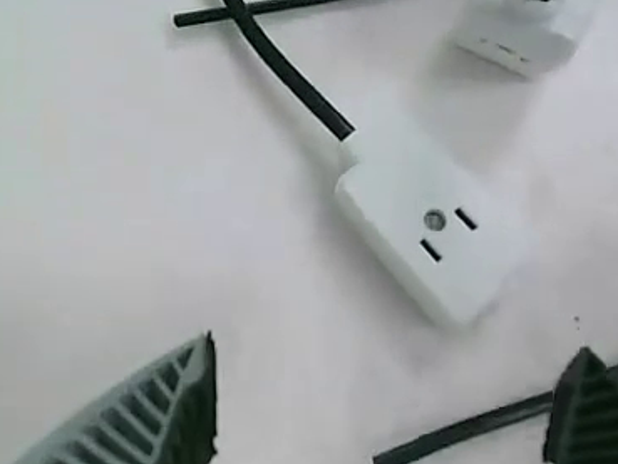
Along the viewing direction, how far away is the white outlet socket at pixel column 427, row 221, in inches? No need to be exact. 8 inches
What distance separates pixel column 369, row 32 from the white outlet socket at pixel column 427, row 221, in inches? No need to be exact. 3 inches
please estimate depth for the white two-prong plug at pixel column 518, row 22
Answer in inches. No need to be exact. 8 inches
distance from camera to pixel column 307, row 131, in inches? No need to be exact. 9 inches
